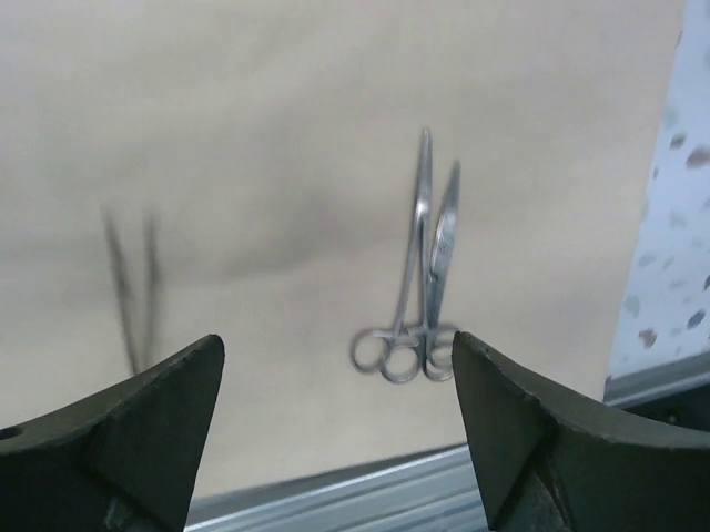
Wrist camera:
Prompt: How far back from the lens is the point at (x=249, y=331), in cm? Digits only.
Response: 23.4

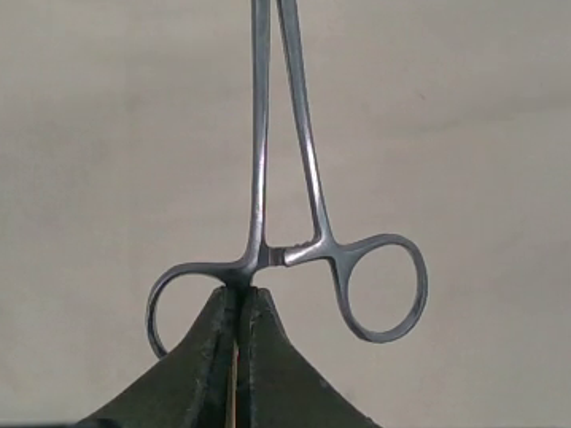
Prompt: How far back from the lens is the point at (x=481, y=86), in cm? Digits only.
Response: 25.2

